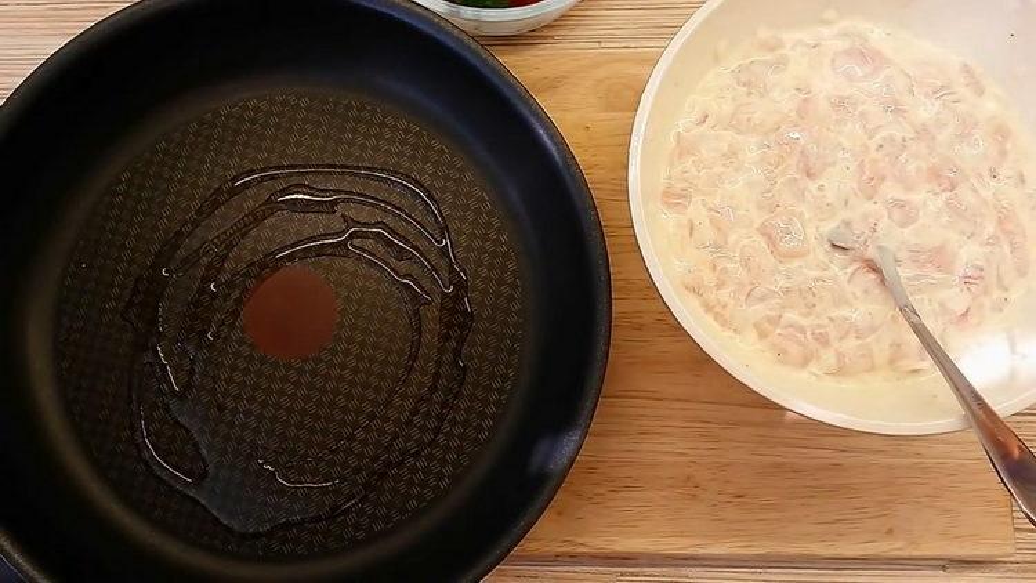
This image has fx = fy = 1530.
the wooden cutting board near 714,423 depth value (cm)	72.9
